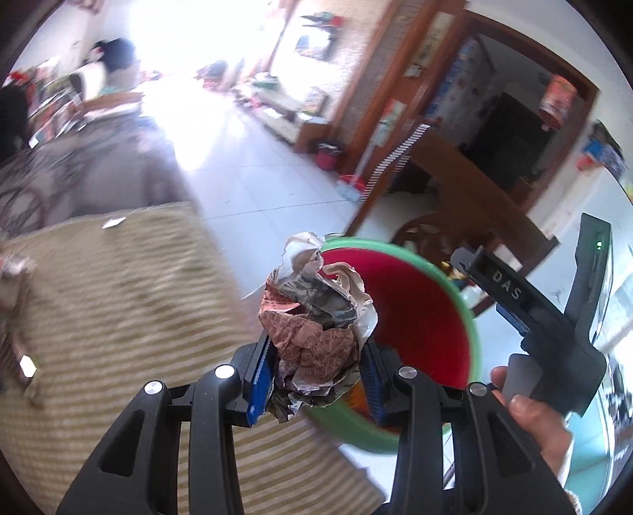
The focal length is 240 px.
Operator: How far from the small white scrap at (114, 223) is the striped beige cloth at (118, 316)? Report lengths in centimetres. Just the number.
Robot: 13.6
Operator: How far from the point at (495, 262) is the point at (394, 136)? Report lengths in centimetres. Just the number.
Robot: 211.9
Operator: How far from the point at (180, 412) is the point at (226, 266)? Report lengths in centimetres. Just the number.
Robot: 23.0
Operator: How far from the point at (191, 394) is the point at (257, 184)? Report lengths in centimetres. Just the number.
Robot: 183.9
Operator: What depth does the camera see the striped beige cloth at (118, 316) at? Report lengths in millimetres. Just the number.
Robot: 168
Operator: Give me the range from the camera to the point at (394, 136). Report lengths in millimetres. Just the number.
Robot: 1825
